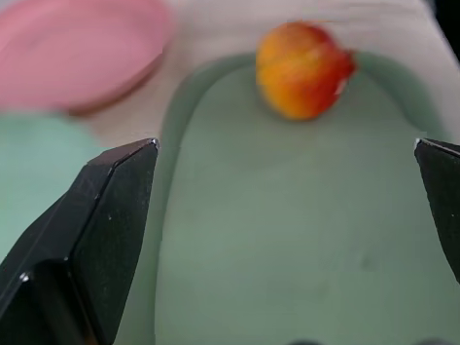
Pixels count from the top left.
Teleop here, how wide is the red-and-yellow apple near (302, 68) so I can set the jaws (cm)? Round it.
roughly 7 centimetres
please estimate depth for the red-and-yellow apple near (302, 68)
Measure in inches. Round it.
roughly 10 inches
